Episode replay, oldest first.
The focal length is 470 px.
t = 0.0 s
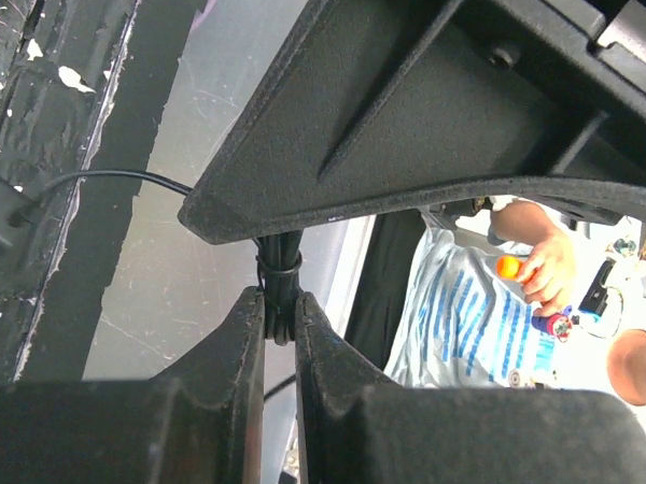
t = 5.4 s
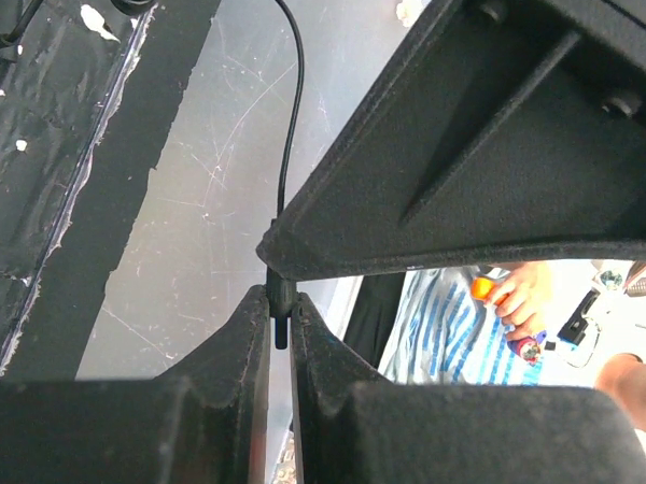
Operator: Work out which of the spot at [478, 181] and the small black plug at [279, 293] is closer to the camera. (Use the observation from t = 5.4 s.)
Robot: The spot at [478, 181]
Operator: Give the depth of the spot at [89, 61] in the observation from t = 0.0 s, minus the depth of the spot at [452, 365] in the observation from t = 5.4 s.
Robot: -27.2 inches
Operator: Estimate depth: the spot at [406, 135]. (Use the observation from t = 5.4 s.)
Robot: 4.0 inches
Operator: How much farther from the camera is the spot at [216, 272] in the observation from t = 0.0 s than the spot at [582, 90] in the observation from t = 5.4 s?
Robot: 15.7 inches
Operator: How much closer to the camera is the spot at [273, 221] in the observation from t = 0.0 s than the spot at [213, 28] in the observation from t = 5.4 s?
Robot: 9.8 inches
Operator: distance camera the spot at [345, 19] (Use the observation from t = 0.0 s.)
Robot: 4.0 inches
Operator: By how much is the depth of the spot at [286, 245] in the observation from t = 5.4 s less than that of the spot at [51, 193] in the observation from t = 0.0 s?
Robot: 8.5 inches
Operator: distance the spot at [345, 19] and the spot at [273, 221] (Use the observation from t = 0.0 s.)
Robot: 1.9 inches
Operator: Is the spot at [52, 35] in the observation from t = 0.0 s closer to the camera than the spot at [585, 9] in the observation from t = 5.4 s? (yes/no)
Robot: No
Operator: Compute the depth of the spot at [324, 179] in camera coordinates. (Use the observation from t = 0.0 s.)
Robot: 4.3 inches
